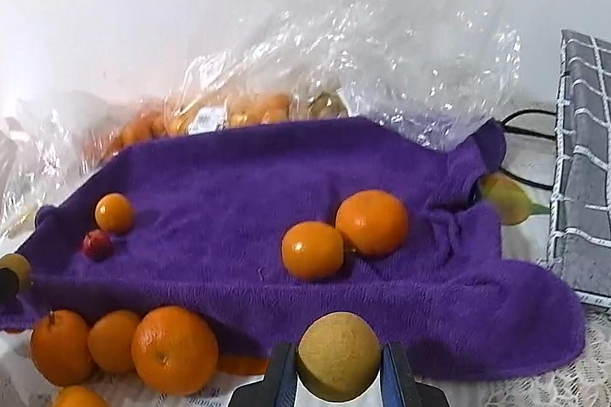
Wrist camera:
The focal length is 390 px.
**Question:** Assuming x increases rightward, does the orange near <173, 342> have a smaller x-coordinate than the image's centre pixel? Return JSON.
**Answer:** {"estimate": "yes"}

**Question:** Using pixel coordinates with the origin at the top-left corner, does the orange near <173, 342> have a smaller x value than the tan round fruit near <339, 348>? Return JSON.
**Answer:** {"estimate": "yes"}

